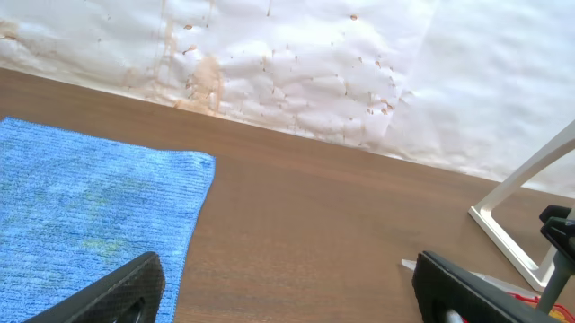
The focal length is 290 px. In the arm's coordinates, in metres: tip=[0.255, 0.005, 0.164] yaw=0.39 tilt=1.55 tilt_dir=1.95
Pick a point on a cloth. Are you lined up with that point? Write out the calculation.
Cloth: pixel (81, 207)
Spot straight below the gripper: below the image
Error right in the image ~ -0.187 m
Error up in the image ~ 0.168 m
Image right, in the arm's axes = (cos(yaw), sin(yaw)) = (cos(0.39), sin(0.39)) = (0.925, 0.380)
Image up, in the arm's axes = (-sin(yaw), cos(yaw)) = (-0.380, 0.925)
Move = error right * image right + error up * image up = -0.187 * (0.925, 0.380) + 0.168 * (-0.380, 0.925) = (-0.237, 0.084) m
Goal = tip + move = (0.255, 0.005) + (-0.237, 0.084) = (0.018, 0.089) m
Distance to move = sqrt((-0.237)**2 + 0.084**2) = 0.251 m
Lined up (within 0.02 m)? 0.251 >= 0.02, so no
